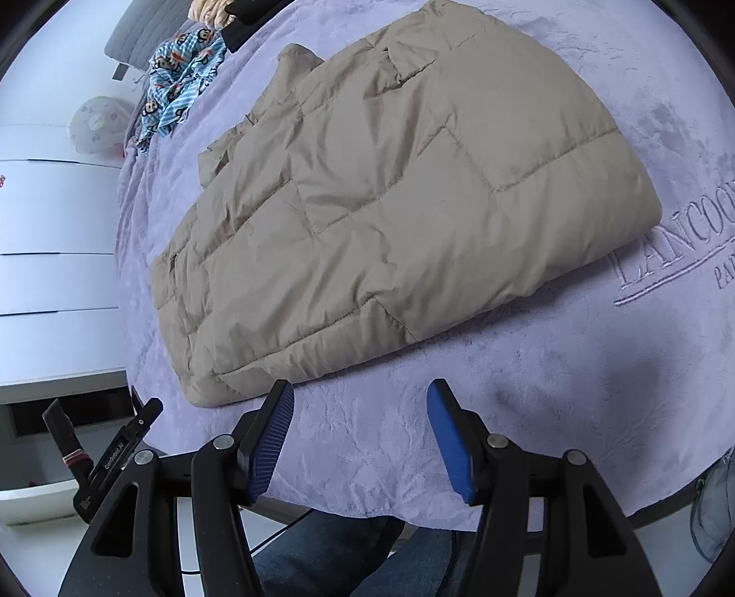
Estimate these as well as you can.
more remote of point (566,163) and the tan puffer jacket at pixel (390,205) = tan puffer jacket at pixel (390,205)
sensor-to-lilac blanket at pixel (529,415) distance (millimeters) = 142
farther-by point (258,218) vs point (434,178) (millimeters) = 84
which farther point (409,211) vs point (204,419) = point (204,419)
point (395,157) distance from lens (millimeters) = 159
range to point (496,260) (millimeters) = 118
